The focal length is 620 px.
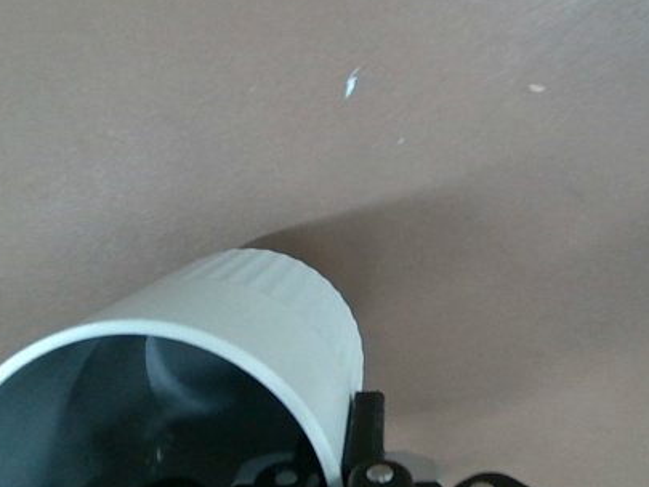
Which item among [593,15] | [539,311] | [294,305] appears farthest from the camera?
[539,311]

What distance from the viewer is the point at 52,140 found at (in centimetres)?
22.5

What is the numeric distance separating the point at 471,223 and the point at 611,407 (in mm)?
84

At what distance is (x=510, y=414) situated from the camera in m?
0.223

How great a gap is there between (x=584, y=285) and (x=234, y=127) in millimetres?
133

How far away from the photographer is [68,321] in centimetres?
24.0

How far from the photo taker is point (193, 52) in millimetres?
213

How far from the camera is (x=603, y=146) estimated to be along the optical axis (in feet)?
0.654

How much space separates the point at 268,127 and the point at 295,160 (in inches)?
0.58

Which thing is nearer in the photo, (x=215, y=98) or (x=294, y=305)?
(x=294, y=305)

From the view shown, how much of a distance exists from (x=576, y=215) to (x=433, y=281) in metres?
0.054

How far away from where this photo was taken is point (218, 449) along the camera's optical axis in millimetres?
209

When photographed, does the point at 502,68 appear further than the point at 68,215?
No

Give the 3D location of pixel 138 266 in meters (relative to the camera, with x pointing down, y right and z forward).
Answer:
(0.008, -0.066, 0.230)

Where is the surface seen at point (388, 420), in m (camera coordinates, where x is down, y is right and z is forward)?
(0.064, 0.024, 0.228)

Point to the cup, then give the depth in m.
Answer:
(193, 342), 0.129 m

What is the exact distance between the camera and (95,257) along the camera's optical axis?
0.232 metres

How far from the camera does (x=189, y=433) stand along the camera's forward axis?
0.682ft
